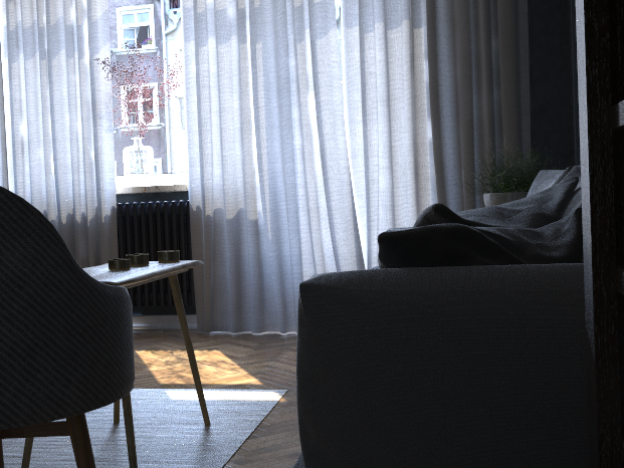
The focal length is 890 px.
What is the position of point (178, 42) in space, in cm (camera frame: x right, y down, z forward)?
(-80, -115, 529)

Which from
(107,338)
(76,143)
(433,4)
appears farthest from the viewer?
(76,143)

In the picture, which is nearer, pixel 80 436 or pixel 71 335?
pixel 71 335

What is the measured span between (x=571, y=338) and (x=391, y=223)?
3.30 m

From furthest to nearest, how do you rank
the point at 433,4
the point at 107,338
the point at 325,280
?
the point at 433,4 > the point at 107,338 > the point at 325,280

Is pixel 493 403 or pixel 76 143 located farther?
pixel 76 143

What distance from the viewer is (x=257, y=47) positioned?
4.78 metres

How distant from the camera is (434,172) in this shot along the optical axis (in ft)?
15.5

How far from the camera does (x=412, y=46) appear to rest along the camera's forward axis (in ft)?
15.3

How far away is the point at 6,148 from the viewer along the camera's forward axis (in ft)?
16.6

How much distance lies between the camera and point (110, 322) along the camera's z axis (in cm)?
167

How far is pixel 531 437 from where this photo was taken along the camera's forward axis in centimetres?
148

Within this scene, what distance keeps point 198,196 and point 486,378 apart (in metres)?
3.59

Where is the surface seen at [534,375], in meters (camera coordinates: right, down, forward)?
(0.35, 0.23, 1.46)

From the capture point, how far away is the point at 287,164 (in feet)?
15.6

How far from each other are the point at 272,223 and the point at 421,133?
3.00ft

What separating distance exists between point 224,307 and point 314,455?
132 inches

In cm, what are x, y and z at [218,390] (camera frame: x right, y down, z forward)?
(-36, 60, 343)

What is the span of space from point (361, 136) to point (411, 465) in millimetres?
3358

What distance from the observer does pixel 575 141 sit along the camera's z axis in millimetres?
4761

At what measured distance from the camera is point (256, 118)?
4.79 metres

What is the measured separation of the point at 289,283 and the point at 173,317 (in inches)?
30.7

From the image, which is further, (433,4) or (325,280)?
(433,4)
